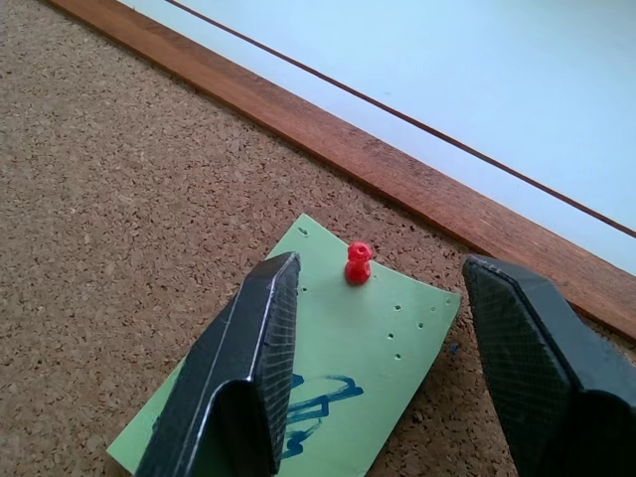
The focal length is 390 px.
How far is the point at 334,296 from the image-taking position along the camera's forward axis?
4.21 inches

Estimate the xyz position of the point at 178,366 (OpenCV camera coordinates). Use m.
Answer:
(-0.033, 0.031, 0.095)

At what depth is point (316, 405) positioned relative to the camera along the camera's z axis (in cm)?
9.3

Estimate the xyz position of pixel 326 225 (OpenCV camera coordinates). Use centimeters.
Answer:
(0.4, -0.4, 11.9)

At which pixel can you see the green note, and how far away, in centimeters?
(328, 398), 9.4 centimeters

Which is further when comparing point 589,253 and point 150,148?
point 150,148

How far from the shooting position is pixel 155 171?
0.129m

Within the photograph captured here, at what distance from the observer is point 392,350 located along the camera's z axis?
9.9 centimetres

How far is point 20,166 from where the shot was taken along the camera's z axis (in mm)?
130

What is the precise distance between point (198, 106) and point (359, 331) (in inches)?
3.96

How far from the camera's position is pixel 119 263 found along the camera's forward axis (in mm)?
112

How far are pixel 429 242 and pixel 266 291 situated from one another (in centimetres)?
5.9

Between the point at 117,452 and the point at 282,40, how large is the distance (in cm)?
15.0

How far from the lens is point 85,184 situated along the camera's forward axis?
0.127 metres

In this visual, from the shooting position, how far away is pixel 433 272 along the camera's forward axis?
112 mm

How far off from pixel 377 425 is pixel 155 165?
4.11 inches

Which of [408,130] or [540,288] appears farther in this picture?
[408,130]

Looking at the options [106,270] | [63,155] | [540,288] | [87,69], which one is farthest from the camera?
[87,69]
